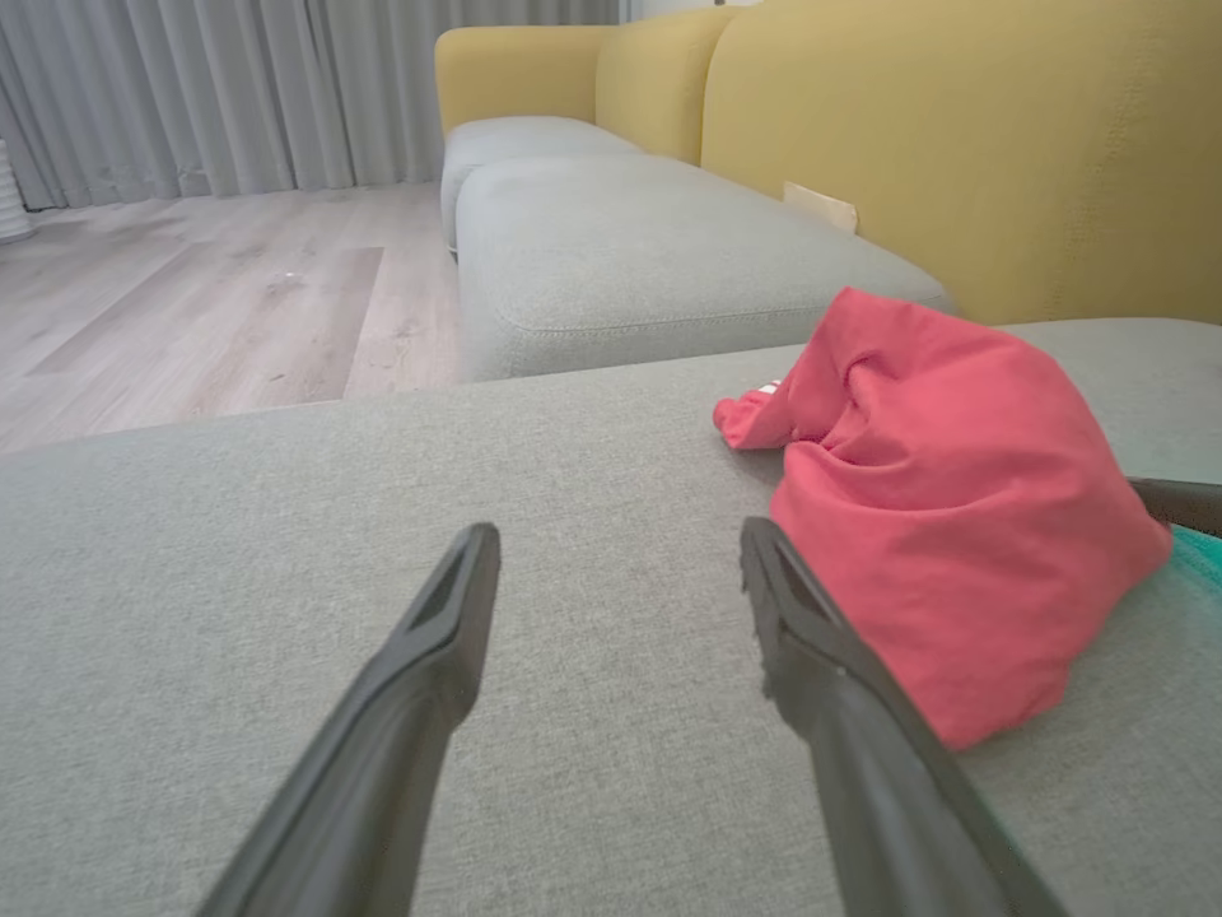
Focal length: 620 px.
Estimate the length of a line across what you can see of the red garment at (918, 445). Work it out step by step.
Actual size ≈ 14.4 cm
Endpoints: (824, 319), (1075, 655)
Size in the image = √((1075 − 824)² + (655 − 319)²) = 419 px
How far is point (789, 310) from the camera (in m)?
0.665
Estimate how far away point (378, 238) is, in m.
2.346
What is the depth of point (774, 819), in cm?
17.8
